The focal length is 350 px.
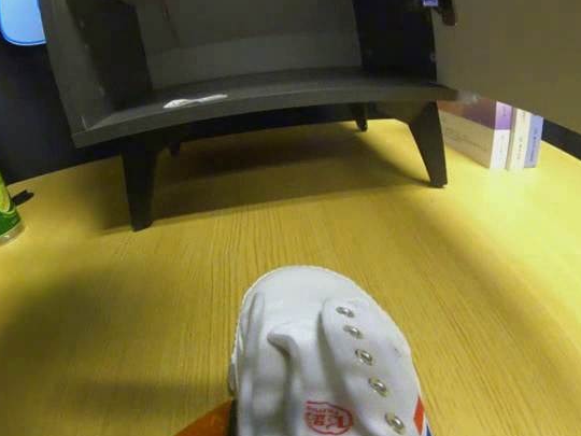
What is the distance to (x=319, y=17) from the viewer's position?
473 millimetres

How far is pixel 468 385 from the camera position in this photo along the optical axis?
0.152 meters

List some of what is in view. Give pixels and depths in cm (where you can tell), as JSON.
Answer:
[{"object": "dark grey shoe cabinet", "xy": [227, 19], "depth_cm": 45.5}, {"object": "wooden tabletop", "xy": [528, 289], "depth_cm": 21.7}, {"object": "white canvas shoe", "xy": [329, 375]}]

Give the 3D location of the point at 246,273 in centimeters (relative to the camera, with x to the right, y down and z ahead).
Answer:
(-3.2, 4.7, 25.6)

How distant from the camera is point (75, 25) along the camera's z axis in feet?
0.744

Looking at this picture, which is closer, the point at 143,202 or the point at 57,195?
the point at 143,202

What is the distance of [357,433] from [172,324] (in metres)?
0.160

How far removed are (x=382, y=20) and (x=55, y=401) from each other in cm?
56.6

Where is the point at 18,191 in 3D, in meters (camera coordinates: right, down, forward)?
(-0.506, -0.078, 0.522)

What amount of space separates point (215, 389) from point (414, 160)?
397 mm

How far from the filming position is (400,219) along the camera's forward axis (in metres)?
0.315

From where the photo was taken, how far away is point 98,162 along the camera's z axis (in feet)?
1.957

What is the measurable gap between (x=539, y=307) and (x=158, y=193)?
16.32 inches

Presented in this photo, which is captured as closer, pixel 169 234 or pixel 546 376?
pixel 546 376

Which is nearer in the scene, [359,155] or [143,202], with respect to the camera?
[143,202]

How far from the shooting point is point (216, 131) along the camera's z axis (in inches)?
23.84

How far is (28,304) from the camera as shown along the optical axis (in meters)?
0.230

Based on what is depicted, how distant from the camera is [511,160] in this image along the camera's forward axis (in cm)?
40.6
